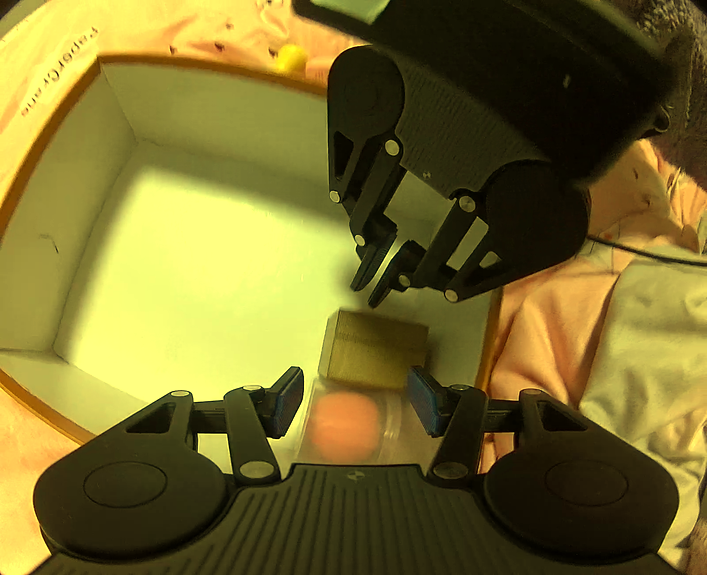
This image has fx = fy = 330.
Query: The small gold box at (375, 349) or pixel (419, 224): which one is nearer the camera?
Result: The small gold box at (375, 349)
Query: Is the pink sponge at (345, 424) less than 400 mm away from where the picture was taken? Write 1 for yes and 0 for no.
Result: 1
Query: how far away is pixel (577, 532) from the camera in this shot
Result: Approx. 35 mm
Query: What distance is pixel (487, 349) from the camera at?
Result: Approx. 157 mm
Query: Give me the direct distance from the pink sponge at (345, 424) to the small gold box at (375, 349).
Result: Approx. 55 mm
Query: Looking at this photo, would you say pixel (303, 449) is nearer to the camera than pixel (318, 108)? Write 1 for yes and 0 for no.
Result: 0
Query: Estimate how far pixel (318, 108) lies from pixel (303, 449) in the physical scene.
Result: Approx. 209 mm
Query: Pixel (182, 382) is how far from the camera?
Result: Approx. 202 mm
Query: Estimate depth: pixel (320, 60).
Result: Approx. 302 mm
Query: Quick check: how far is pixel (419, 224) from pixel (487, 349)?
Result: Approx. 130 mm
